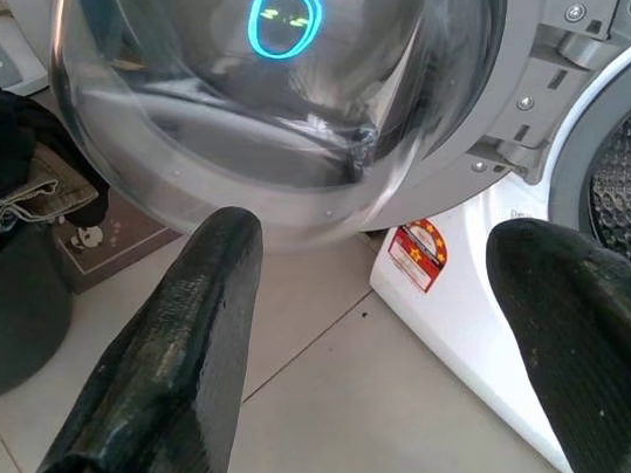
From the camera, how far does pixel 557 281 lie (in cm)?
7.5

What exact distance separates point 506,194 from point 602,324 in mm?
396

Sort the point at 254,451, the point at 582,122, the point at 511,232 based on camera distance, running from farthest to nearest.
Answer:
the point at 254,451, the point at 582,122, the point at 511,232

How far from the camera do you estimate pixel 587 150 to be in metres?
0.37

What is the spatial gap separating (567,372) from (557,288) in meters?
0.01

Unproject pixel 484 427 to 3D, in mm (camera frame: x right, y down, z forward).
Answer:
(224, 253, 646)

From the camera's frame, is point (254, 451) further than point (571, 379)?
Yes

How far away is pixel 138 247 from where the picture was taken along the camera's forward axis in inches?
29.63

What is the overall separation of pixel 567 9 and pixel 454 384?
0.52 metres

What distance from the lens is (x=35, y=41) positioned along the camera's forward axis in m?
0.39

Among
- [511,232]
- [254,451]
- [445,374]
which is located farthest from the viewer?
[445,374]

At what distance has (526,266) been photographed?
0.09 metres

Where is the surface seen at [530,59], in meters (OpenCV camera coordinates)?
(0.145, -0.120, 0.319)

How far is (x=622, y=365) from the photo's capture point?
0.202 feet

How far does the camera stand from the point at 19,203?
0.40 meters

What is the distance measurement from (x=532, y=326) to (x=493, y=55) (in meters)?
0.28

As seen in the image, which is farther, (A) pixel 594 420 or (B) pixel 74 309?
(B) pixel 74 309

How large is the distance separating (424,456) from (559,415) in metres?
0.60

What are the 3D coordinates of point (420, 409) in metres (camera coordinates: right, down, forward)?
(0.142, 0.231, 0.651)

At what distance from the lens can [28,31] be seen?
0.38 metres

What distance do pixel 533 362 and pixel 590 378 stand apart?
0.02 m

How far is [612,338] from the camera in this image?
6.3cm

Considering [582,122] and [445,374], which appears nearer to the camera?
[582,122]
